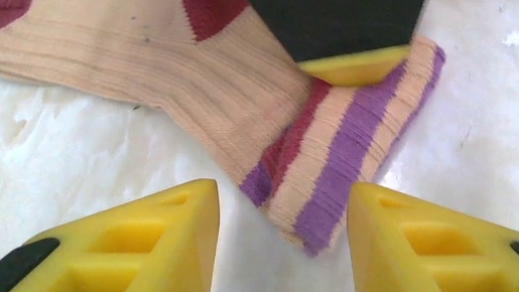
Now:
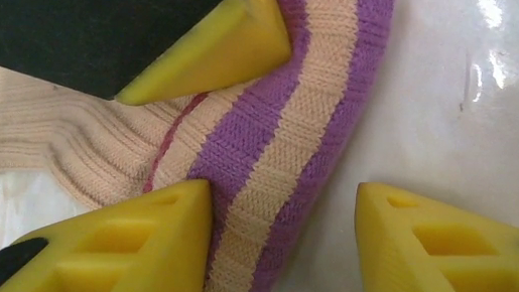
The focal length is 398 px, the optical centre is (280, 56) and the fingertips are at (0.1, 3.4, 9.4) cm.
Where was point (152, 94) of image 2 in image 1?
[320, 71]
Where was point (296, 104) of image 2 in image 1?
[394, 106]
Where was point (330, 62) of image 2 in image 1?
[413, 89]
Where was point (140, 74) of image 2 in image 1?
[327, 57]
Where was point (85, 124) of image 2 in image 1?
[196, 79]
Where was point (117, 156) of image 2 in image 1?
[228, 108]
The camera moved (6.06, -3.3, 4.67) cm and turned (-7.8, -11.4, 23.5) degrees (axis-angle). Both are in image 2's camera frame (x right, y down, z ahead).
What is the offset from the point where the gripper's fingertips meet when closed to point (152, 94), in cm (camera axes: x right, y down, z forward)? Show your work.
Match in image 1: (320, 71)
Lens distortion: small
Corrected for the turn = (320, 71) rotated by (7.8, 11.4, -23.5) degrees = (393, -17)
Disparity in x = 393 - 152 = 241 px
Pixels from centre = 393 - 280 = 113 px
Depth = (focal length × move right - pixels from centre × move ahead) / disparity = (398 × 6.06 - 113 × 4.67) / 241 = (2411.88 - 527.71) / 241 = 1884.17 / 241 = 7.8 cm
Right of the camera = (x - centre x) × depth / focal length = (152 - 280) × 7.8 / 398 = -2.5 cm
Down from the camera = (y - centre y) × depth / focal length = (94 - 56) × 7.8 / 398 = 0.7 cm
From the fingertips = (right, down, depth) - fingertips = (-2.5, 0.7, 7.8) - (0.1, 3.4, 9.4) = (-2.6, -2.7, -1.6) cm
If I closed now, would that point be between the fingertips? no
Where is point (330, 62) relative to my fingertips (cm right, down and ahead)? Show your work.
Match in image 1: (413, 89)
Lens distortion: small
Corrected for the turn = (413, 89) rotated by (7.8, 11.4, -23.5) degrees = (499, -42)
Disparity in x = 499 - 330 = 169 px
Pixels from centre = 499 - 280 = 219 px
Depth = (focal length × move right - pixels from centre × move ahead) / disparity = (398 × 6.06 - 219 × 4.67) / 169 = (2411.88 - 1022.73) / 169 = 1389.15 / 169 = 8.2 cm
Right of the camera = (x - centre x) × depth / focal length = (330 - 280) × 8.2 / 398 = 1.0 cm
Down from the camera = (y - centre y) × depth / focal length = (62 - 56) × 8.2 / 398 = 0.1 cm
From the fingertips = (right, down, depth) - fingertips = (1.0, 0.1, 8.2) - (0.1, 3.4, 9.4) = (0.9, -3.3, -1.2) cm
If I closed now, would that point be between the fingertips? no
